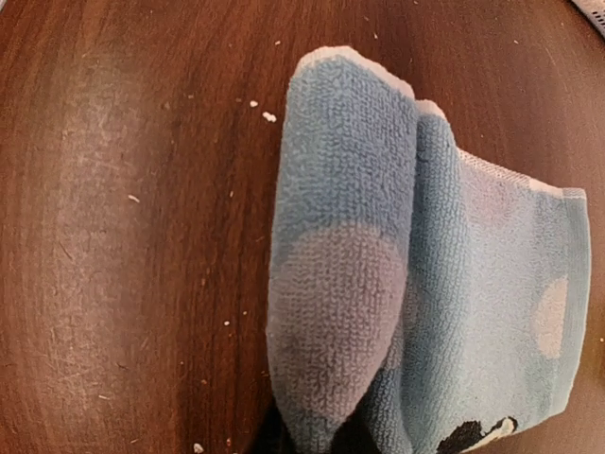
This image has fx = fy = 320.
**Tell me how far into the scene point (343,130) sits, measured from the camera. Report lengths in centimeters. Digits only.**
7.0

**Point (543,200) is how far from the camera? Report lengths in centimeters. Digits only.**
14.1

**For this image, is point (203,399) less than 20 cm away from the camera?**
Yes.

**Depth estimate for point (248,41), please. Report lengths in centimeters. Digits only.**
10.4

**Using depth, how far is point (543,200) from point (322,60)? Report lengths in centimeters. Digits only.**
14.4

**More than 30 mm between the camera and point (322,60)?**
Yes.

